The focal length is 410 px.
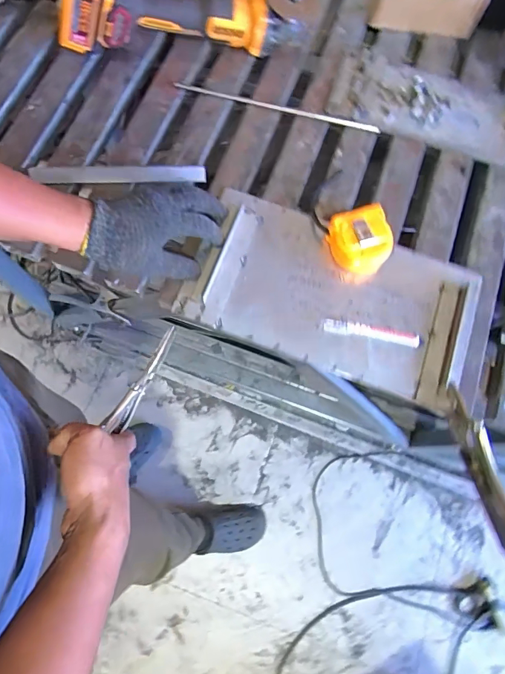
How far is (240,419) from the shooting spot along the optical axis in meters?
1.340

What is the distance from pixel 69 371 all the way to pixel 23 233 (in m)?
1.004

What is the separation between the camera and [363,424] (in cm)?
115.4

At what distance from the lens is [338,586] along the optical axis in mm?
1213

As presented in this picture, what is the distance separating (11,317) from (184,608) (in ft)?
3.445

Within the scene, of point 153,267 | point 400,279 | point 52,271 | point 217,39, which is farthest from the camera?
point 52,271

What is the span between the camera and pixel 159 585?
1202mm

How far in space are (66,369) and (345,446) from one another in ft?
3.049

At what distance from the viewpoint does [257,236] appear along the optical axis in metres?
0.567

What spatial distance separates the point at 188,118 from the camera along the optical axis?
61.2cm

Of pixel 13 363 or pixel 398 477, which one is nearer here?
pixel 13 363

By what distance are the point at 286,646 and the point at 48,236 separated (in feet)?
4.131

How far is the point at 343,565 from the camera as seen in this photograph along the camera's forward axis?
1231 mm

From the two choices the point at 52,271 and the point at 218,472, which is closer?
the point at 218,472

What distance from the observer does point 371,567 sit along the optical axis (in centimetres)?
123.1

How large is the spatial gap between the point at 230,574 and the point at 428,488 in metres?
0.651

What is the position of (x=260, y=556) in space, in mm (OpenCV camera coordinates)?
(25, 652, 1231)

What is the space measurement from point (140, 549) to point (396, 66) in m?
0.909

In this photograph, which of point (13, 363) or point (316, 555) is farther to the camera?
point (316, 555)

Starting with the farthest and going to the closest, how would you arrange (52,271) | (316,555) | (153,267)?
1. (52,271)
2. (316,555)
3. (153,267)

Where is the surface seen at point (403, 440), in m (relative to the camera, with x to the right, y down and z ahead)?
(0.419, 0.288, 1.149)

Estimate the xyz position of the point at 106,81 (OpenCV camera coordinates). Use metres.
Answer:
(-0.226, -0.394, 0.638)

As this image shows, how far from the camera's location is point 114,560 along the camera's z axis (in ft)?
1.084
